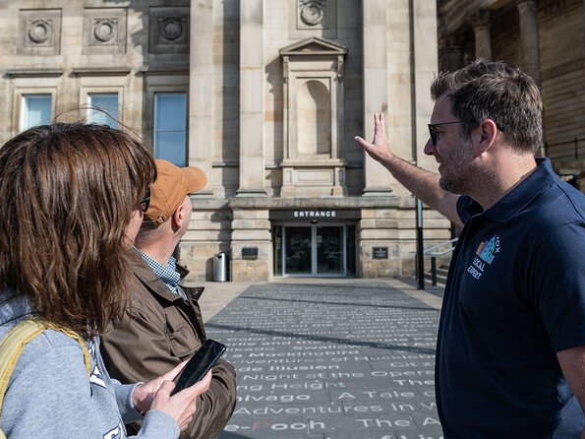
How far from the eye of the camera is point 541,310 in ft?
4.88

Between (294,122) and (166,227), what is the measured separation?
693 inches

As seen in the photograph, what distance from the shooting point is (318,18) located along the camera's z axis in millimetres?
20272

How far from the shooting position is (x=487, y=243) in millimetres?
1801

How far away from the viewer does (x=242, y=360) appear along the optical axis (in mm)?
6469

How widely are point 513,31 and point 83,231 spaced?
33.5 meters

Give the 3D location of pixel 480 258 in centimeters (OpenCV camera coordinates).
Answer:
(67, 14, 182)

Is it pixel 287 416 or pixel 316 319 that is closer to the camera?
pixel 287 416

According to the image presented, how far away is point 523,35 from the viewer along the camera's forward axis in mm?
25098

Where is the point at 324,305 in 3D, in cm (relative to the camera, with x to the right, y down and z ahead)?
(73, 194, 1150)

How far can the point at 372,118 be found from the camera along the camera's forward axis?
19002mm

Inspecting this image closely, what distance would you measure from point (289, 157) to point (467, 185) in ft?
58.2

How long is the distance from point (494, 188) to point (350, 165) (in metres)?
17.8

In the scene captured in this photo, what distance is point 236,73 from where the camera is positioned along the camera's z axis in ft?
66.1

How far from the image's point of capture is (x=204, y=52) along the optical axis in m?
19.9

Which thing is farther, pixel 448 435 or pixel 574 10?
pixel 574 10

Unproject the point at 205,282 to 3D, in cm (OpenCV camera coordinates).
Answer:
(-320, 231, 1883)

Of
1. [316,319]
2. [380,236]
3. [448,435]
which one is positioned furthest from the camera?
[380,236]

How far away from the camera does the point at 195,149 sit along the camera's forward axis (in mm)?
19728

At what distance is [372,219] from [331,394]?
1395cm

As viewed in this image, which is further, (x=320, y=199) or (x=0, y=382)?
(x=320, y=199)

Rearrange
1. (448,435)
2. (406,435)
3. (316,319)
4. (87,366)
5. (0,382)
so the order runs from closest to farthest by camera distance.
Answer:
1. (0,382)
2. (87,366)
3. (448,435)
4. (406,435)
5. (316,319)

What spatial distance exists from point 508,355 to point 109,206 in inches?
51.8
